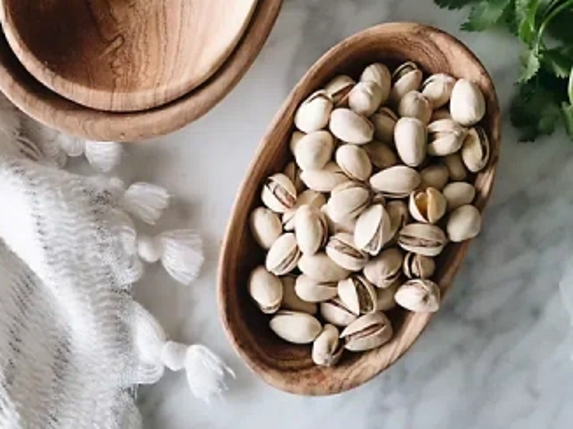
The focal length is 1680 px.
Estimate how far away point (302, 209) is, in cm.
65.9
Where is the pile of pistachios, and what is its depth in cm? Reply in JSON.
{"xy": [368, 205], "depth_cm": 66.0}
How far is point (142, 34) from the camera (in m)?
0.702
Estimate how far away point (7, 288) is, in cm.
71.0
